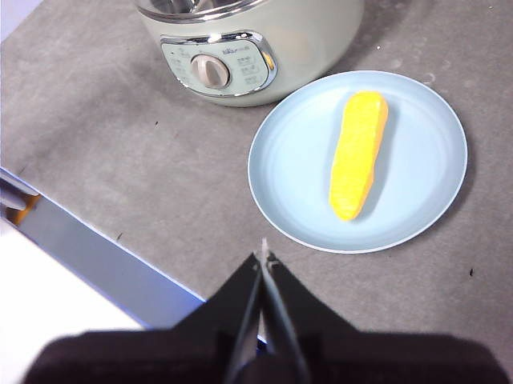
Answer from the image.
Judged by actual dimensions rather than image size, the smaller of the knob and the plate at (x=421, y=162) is the knob.
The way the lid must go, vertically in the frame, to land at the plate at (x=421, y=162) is down.
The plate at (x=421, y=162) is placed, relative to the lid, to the right in this shot.
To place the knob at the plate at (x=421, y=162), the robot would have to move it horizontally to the right in the image.
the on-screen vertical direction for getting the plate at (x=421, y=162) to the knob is up
